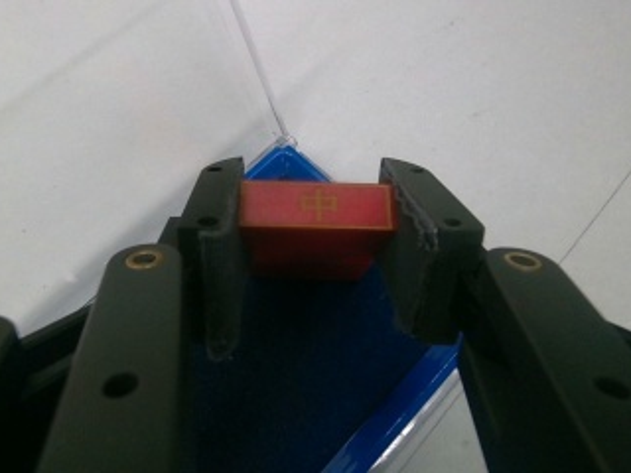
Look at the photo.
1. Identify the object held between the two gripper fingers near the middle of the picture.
It is a red rectangular block with a gold symbol on its face.
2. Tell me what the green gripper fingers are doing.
The gripper fingers are black, not green, and they are holding a red block.
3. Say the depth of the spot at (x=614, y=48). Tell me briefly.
Depth: 0.179 m.
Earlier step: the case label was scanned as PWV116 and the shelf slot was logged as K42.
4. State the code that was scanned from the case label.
The case label was scanned as PWV116.
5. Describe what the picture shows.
A black gripper holds a red block with a gold symbol above an open blue-lined case with clear plastic, resting on a whitish surface.
